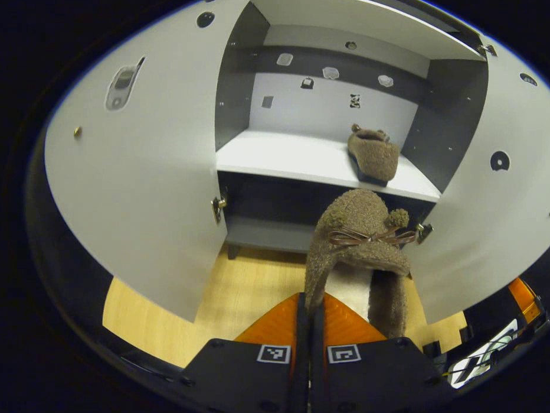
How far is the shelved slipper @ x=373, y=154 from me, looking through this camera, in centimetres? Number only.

24.1

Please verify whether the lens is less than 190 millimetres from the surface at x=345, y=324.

yes

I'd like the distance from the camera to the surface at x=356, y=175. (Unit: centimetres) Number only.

31.1

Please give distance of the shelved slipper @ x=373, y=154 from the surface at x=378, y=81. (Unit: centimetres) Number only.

35.9

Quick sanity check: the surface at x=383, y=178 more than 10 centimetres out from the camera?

yes

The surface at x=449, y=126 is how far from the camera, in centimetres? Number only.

25.0

